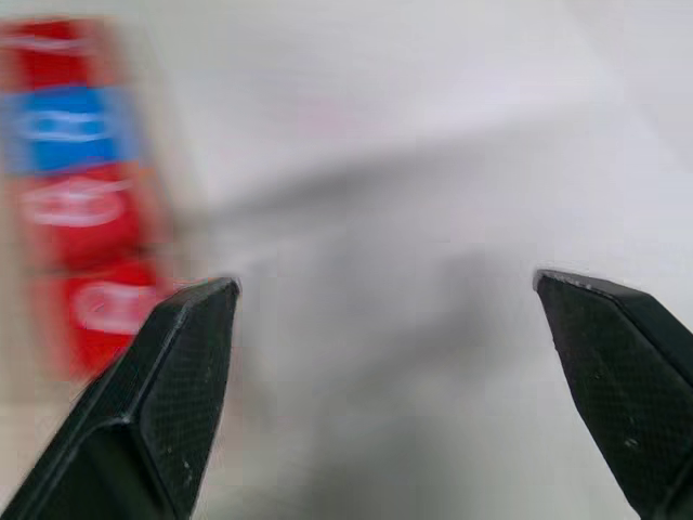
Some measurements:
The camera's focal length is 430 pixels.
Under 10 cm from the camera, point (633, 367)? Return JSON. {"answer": true}
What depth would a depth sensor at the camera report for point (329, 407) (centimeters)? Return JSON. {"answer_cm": 13.8}
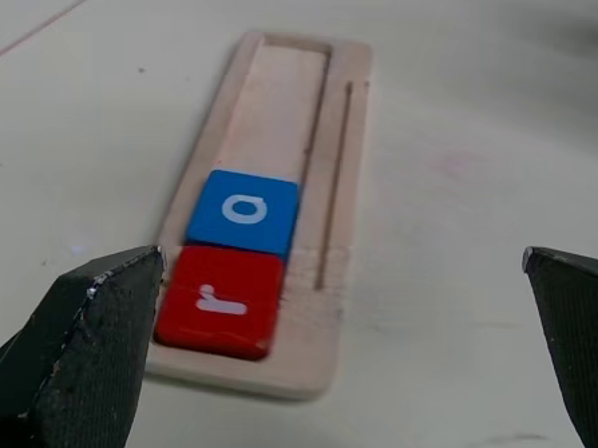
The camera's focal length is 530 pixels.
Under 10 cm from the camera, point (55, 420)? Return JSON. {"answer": true}
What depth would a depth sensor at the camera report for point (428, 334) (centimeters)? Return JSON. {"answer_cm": 15.6}
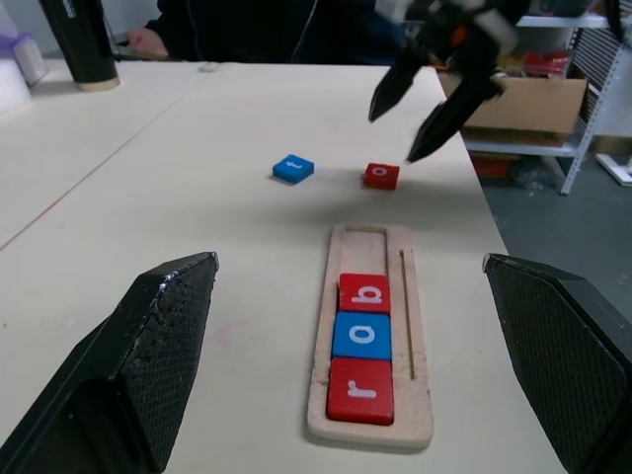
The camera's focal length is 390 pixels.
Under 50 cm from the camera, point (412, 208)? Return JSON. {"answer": true}
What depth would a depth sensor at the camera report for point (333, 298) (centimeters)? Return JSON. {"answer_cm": 24.6}
